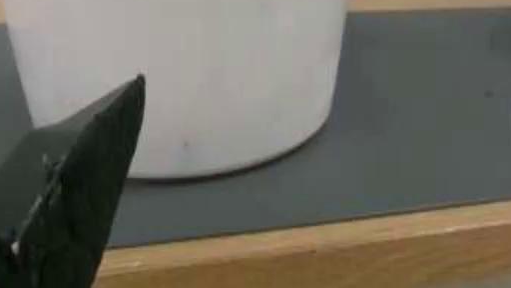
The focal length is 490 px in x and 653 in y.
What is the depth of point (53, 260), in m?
0.087
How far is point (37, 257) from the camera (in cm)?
8.1
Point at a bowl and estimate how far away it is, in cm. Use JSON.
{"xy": [172, 36], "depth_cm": 23.7}
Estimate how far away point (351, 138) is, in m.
0.325
